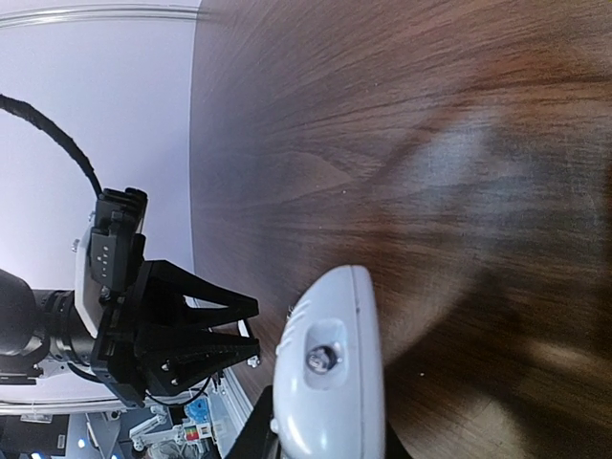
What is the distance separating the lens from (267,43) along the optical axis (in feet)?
0.75

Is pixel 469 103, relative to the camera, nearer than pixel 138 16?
Yes

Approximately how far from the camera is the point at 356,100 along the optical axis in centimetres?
13.7

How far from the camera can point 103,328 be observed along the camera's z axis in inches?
6.50

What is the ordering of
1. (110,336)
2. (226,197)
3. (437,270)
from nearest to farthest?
(437,270), (110,336), (226,197)

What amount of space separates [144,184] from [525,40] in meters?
0.77

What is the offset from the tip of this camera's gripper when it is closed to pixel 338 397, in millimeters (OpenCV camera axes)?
(3, -29, -47)

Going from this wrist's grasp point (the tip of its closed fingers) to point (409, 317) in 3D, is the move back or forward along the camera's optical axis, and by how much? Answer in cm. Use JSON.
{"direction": "forward", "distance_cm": 2.6}

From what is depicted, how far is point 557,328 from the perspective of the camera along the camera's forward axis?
0.213 ft

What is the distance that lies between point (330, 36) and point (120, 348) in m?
0.21

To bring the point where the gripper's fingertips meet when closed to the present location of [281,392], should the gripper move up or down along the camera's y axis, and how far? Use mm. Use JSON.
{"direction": "up", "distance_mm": 26}

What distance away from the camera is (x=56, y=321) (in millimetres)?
170

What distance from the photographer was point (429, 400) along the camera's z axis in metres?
0.11

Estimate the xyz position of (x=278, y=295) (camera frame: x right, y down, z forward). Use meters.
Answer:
(-0.024, 0.050, 0.237)

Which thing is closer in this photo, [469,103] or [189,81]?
[469,103]

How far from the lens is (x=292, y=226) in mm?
207

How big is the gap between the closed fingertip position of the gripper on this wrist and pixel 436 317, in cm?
5.0

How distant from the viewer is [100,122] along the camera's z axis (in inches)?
24.45

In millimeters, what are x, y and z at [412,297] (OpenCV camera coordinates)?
(38, 26, 116)

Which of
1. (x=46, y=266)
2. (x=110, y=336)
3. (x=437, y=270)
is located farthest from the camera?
(x=46, y=266)

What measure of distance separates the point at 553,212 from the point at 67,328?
259mm

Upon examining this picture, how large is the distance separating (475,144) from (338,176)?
3.04 inches

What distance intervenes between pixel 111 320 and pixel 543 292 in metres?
0.21

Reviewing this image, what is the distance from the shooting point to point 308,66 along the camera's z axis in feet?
0.56

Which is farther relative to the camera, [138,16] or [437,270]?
[138,16]

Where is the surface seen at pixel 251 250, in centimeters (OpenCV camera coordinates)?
(-5.2, 2.0, 28.7)

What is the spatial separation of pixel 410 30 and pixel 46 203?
0.81 meters
